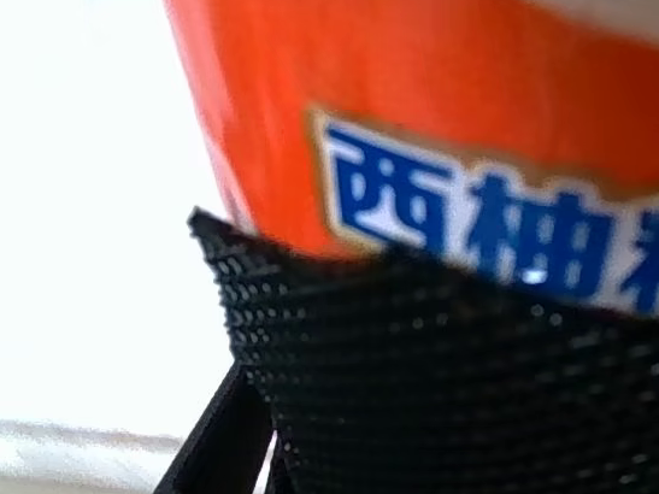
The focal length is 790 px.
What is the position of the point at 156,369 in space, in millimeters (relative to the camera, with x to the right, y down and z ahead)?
(-100, 72, 467)

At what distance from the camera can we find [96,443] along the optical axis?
1.723 feet

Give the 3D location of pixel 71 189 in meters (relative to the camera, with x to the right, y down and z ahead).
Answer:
(-0.120, -0.026, 0.390)

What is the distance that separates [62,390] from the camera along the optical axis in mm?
501

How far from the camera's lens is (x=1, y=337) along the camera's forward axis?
1.572 ft

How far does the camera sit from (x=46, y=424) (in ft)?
1.74

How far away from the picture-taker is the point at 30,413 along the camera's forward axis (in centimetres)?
52.6

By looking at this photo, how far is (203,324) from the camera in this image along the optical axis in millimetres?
430

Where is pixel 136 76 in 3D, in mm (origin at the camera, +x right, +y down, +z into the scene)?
(-77, -69, 340)

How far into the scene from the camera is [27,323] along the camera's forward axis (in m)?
0.47

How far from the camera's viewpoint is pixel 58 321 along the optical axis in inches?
17.99

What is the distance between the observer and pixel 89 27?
33.1cm
